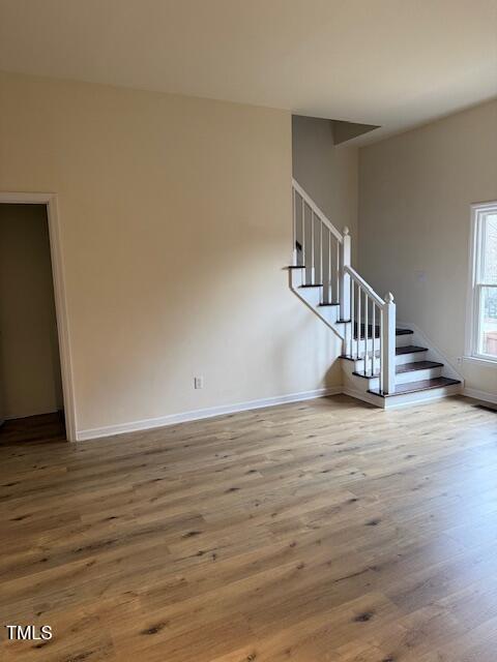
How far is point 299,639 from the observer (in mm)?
1919

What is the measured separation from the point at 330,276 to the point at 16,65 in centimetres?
360

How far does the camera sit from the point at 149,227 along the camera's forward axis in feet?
14.2

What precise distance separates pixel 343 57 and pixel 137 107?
178cm

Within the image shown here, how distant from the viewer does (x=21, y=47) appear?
3.28 meters

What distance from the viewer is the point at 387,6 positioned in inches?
113

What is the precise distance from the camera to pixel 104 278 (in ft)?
13.7

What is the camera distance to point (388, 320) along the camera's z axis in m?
4.80

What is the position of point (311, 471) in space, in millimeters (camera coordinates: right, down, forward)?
(455, 1018, 3453)

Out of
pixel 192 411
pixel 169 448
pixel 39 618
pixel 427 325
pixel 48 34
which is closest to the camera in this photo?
pixel 39 618

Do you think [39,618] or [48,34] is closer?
[39,618]

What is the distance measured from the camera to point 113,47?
131 inches

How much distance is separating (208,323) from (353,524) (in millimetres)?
2478

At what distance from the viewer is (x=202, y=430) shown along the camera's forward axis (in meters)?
4.38

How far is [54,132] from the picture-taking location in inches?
153

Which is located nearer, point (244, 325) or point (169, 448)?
point (169, 448)

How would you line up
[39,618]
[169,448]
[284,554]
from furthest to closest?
[169,448] → [284,554] → [39,618]

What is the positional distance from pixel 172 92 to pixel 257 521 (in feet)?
11.9

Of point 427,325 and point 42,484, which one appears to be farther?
point 427,325

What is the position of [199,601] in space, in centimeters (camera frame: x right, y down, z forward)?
(-22, 122, 215)

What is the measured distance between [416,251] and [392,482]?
3.38 m

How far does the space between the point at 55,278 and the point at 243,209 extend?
1.91 metres

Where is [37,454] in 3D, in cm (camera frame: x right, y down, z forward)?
(-173, 102, 390)
